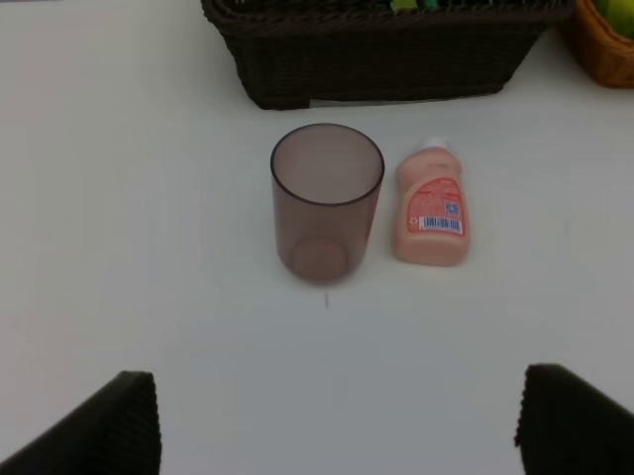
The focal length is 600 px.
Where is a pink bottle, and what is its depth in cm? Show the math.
Position in the image: (432, 233)
Opposite edges: (400, 202), (465, 202)
Apparent size = 465 - 400 = 65 px
Real size: about 4.7 cm
Distance from the camera = focal length * real size / apparent size = 600 * 4.7 / 65 = 43.4 cm
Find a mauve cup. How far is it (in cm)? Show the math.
Position in the image: (327, 167)
Opposite edges: (327, 124), (327, 282)
Apparent size = 282 - 124 = 158 px
Real size: about 10.9 cm
Distance from the camera = focal length * real size / apparent size = 600 * 10.9 / 158 = 41.4 cm
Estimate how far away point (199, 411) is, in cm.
36.2
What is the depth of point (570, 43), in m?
0.594
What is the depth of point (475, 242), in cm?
45.2
